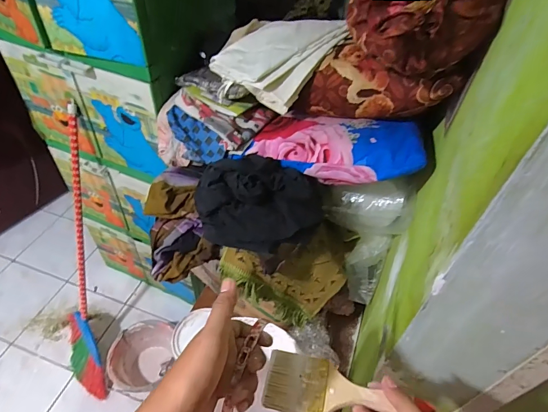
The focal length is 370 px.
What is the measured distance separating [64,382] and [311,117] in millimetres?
1326

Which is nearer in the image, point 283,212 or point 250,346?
point 250,346

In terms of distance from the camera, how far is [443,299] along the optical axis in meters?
0.450

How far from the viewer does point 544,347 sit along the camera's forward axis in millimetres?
445

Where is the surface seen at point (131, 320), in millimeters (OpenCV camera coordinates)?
(-602, 484, 1554)

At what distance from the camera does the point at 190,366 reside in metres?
0.313

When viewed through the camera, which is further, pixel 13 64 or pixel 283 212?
pixel 13 64

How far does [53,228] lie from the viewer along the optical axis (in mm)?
1874

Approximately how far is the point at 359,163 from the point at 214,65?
14.41 inches

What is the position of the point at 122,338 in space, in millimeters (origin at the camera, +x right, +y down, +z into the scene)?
(-550, 482, 1337)

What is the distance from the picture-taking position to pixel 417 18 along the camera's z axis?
47.1cm

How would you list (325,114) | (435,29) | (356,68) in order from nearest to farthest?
(435,29) < (356,68) < (325,114)

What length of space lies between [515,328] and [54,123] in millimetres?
1272

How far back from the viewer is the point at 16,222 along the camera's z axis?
1.887 meters

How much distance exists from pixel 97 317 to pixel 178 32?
124.8 cm

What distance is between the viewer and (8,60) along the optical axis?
3.322ft

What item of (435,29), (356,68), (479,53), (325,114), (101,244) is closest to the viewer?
(435,29)

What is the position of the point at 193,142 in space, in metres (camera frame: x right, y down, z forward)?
(-0.181, -0.143, 0.828)

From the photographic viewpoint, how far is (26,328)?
151.9cm

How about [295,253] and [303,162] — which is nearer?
[303,162]

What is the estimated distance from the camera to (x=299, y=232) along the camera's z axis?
768 mm

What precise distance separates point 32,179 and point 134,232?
0.897m

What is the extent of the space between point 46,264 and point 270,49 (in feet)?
5.534
